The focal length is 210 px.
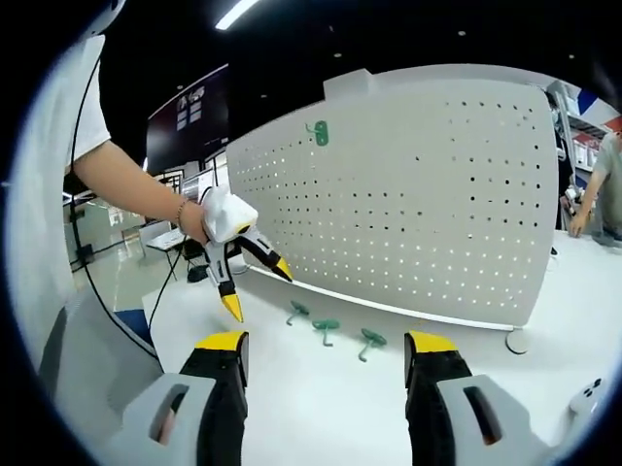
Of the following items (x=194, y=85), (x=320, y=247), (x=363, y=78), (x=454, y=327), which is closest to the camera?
(x=454, y=327)

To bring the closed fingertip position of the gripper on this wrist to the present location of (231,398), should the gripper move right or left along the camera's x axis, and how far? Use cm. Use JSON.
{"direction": "left", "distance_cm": 4.8}

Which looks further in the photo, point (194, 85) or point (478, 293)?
point (194, 85)

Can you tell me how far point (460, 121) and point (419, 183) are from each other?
0.11 meters

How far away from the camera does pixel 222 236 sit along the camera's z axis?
272 millimetres

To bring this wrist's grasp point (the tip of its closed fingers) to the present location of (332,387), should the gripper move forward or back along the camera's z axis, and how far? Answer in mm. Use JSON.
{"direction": "forward", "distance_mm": 79}

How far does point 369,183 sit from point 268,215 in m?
0.26

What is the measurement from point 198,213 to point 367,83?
2.98 metres

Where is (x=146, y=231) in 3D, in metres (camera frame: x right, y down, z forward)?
(-3.355, -0.130, 2.825)

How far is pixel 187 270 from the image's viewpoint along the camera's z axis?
2.060ft

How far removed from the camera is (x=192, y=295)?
17.69 inches

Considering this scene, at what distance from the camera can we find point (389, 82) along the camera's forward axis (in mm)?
2112

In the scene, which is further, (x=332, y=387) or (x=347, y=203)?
(x=347, y=203)

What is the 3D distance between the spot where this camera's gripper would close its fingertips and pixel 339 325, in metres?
0.22

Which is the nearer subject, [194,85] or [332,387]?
[332,387]

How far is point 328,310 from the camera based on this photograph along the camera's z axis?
372mm

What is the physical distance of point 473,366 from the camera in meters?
0.18

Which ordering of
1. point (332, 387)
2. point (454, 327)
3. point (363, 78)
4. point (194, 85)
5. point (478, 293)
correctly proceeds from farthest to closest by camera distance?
point (363, 78) > point (194, 85) > point (454, 327) > point (478, 293) > point (332, 387)

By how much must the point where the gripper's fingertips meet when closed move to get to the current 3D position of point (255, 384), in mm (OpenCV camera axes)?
(-102, 140, 83)

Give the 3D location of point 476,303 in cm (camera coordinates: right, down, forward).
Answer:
(23.9, 10.1, 24.2)

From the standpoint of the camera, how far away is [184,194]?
2.859 ft

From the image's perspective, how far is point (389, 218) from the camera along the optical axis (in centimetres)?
29.9

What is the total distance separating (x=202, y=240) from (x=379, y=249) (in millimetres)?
287

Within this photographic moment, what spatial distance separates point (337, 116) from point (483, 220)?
0.885 ft

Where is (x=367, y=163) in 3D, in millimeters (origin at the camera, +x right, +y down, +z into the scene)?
(67, -113, 291)

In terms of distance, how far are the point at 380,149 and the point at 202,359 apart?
30.7 cm

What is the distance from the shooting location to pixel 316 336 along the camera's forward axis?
306 millimetres
